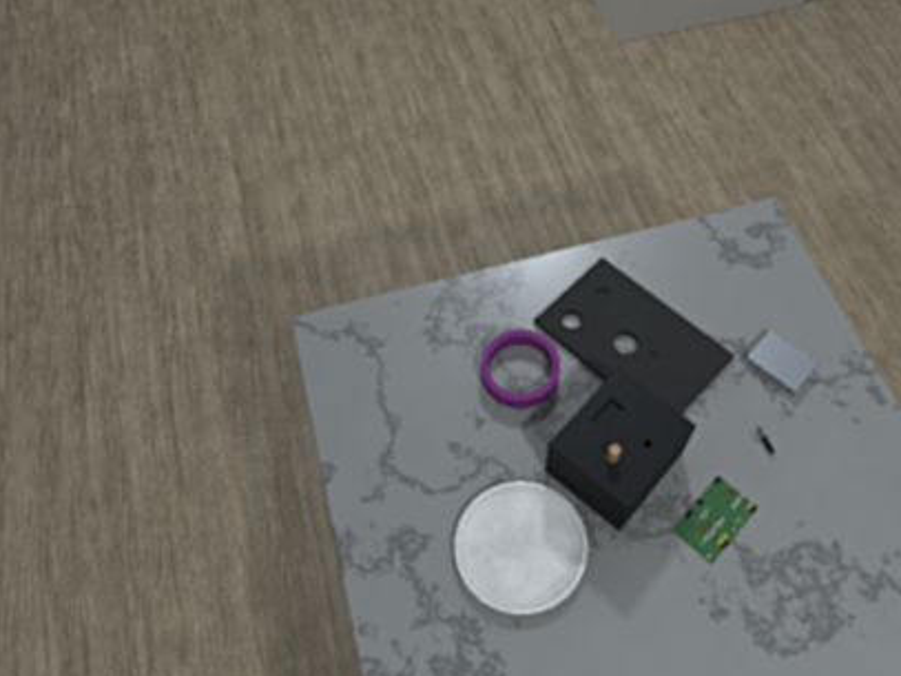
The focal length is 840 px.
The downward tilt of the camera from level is 60 deg.
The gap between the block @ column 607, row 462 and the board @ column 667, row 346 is 1.1 cm.
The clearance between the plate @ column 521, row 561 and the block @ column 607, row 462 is 1.3 cm.
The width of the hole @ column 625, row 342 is 3.0 cm.
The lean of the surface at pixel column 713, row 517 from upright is 90 deg.
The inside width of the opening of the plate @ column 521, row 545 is 13.0 cm.
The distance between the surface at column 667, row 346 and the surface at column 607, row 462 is 20.9 cm.
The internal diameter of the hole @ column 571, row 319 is 2.5 cm.
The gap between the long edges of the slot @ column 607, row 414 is 1.9 cm.
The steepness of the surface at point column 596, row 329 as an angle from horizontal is 0 deg.
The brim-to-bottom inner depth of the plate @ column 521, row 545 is 0.9 cm.
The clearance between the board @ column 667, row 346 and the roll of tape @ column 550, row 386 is 1.6 cm.
